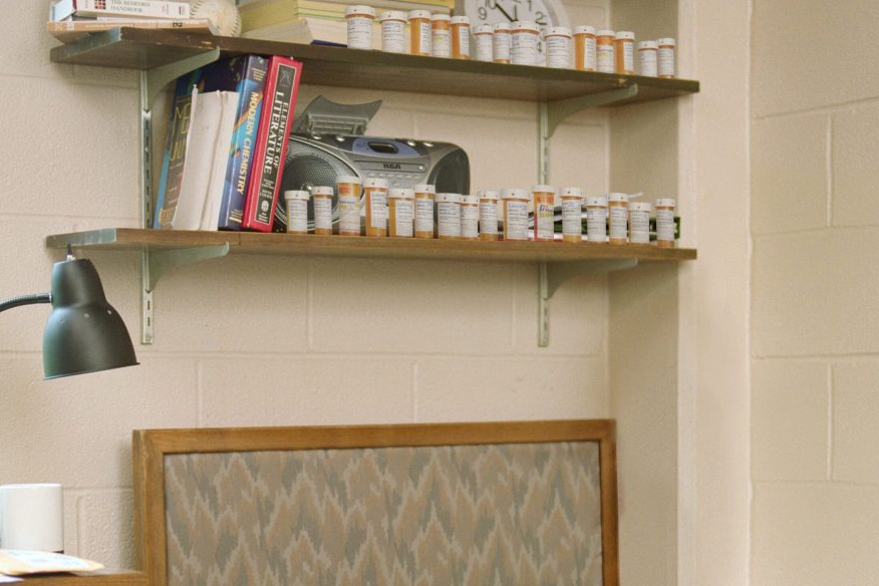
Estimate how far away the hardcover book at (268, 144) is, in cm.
405.1
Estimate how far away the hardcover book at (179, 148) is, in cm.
416.7
